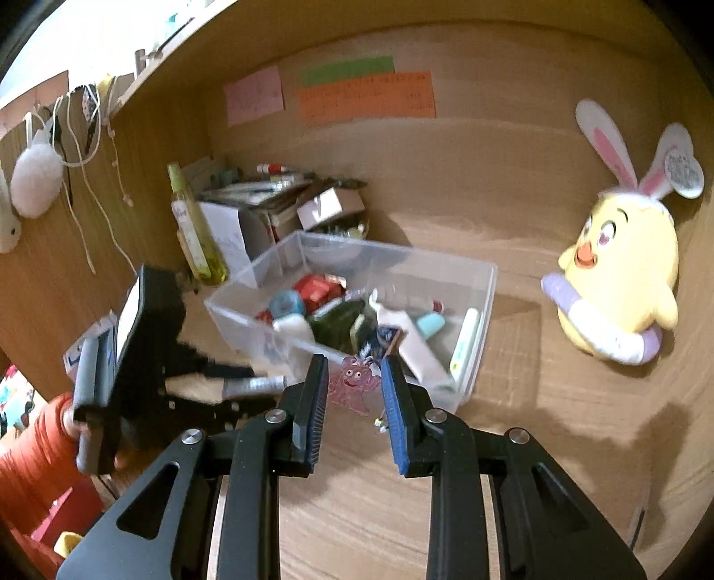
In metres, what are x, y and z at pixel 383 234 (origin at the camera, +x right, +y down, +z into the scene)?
(0.050, -0.098, 0.427)

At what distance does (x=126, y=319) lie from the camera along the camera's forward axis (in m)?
0.129

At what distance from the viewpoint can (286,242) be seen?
34.4 cm

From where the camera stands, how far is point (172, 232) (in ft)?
1.516

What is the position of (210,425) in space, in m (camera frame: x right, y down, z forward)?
(-0.102, 0.093, 0.163)

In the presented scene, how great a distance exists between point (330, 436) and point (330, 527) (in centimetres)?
8.2

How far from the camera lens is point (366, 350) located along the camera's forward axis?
0.803 feet

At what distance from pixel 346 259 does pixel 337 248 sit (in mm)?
18

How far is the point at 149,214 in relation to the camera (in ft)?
1.327

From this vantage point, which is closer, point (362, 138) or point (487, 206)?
point (487, 206)

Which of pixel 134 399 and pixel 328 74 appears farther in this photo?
pixel 328 74

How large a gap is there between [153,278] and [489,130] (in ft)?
1.213

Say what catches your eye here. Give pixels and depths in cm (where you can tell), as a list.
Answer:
- flat pink character charm (353,386): 12.5 cm
- yellow plush chick (620,268)
- orange sleeve (36,442)
- bin (487,286)

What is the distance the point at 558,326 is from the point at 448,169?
242 millimetres

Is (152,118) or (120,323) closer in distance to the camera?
(120,323)

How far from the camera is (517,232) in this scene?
0.317 meters

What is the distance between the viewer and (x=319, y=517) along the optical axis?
0.509 ft

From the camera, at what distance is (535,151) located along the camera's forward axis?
0.243m
